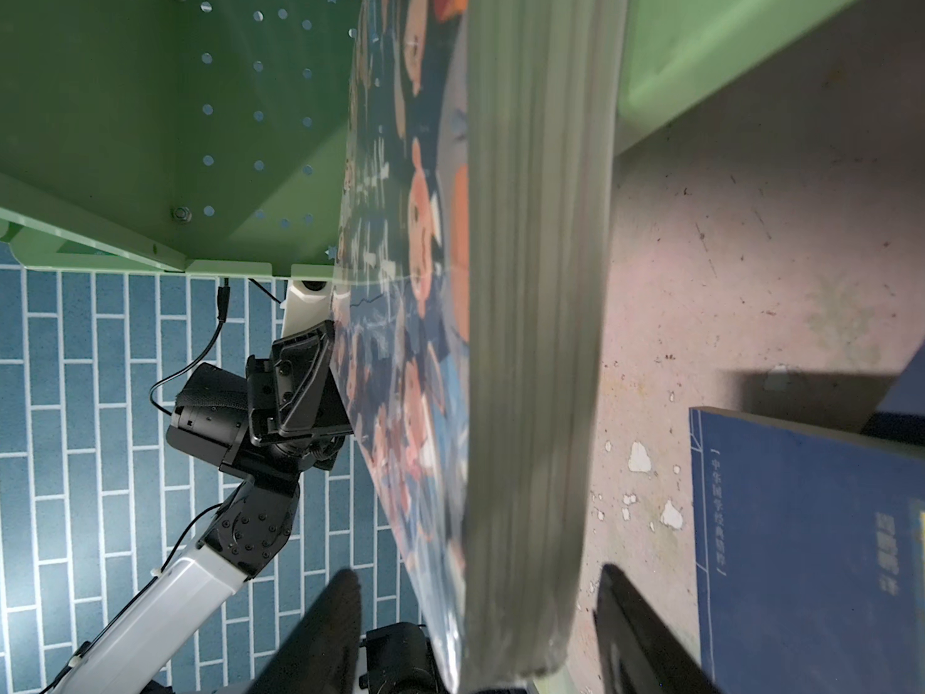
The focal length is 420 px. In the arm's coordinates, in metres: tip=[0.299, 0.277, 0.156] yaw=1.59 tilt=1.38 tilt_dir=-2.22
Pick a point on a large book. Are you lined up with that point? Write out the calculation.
Large book: pixel (880, 554)
Where the gripper would land if lowered vertically: (857, 550)
Error right in the image ≈ 0.006 m
Error up in the image ≈ 0.001 m
Image right, in the arm's axes = (cos(yaw), sin(yaw)) = (cos(1.59), sin(1.59)) = (-0.019, 1.000)
Image up, in the arm's axes = (-sin(yaw), cos(yaw)) = (-1.000, -0.019)
Move = error right * image right + error up * image up = 0.006 * (-0.019, 1.000) + 0.001 * (-1.000, -0.019) = (-0.001, 0.006) m
Target = tip + move = (0.299, 0.277) + (-0.001, 0.006) = (0.298, 0.283) m
Length of the move = sqrt((-0.001)^2 + 0.006^2) = 0.006 m
Lined up (within 0.02 m)? 0.006 < 0.02, so yes
